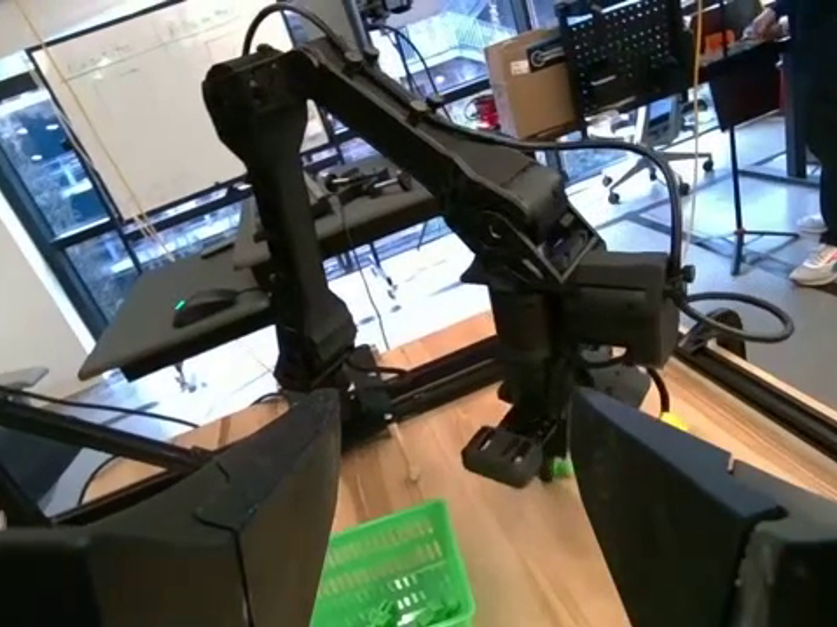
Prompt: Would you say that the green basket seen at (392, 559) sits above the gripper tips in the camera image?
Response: nope

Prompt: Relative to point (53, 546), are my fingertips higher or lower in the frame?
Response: higher

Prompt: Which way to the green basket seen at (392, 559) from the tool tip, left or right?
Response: left

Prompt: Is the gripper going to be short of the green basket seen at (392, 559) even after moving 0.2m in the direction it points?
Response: yep

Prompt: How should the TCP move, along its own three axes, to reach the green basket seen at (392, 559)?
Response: 0.025m to the left, 0.295m down, 0.267m forward

